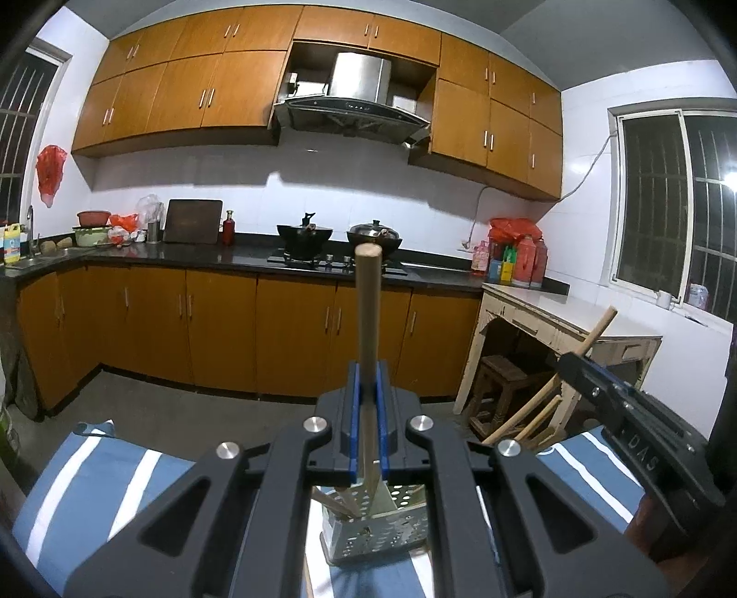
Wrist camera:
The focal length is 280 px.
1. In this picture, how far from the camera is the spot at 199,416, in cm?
about 119.1 centimetres
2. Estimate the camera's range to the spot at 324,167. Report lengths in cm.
about 170.7 centimetres
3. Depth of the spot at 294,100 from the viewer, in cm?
about 116.8 centimetres
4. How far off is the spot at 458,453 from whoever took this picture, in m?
about 0.066 metres
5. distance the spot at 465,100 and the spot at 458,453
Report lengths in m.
about 1.934 metres
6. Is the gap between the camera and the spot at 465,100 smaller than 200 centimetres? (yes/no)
yes
